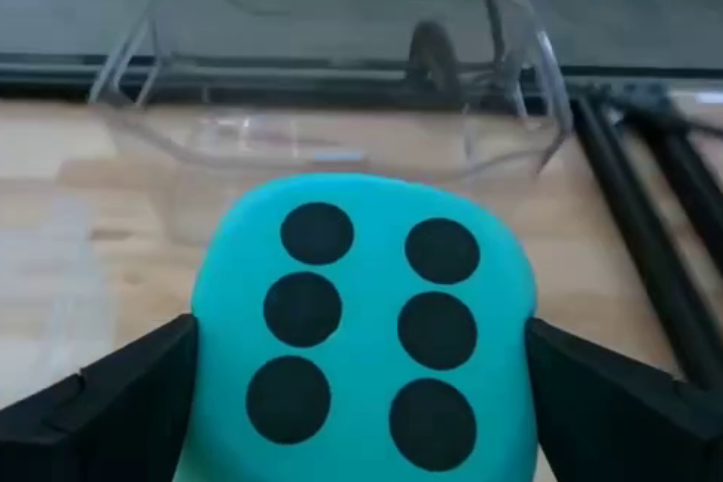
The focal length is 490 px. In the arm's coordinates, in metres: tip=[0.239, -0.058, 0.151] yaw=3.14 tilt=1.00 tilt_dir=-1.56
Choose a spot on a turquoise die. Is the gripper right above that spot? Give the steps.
Turquoise die: at (363, 342)
Spot straight below the gripper: (360, 335)
Gap right in the image ≈ 0.000 m
Gap up in the image ≈ -0.006 m
Image right, in the arm's axes = (cos(yaw), sin(yaw)) = (cos(3.14), sin(3.14)) = (-1.000, 0.002)
Image up, in the arm's axes = (-sin(yaw), cos(yaw)) = (-0.002, -1.000)
Move = gap right × image right + gap up × image up = 0.000 × (-1.000, 0.002) + (-0.006) × (-0.002, -1.000) = (0.000, 0.006) m
Target = tip + move = (0.239, -0.058) + (0.000, 0.006) = (0.239, -0.052) m
Distance to move = √(0.000² + 0.006²) = 0.006 m
Lined up (within 0.02 m)? 0.006 < 0.02, so yes
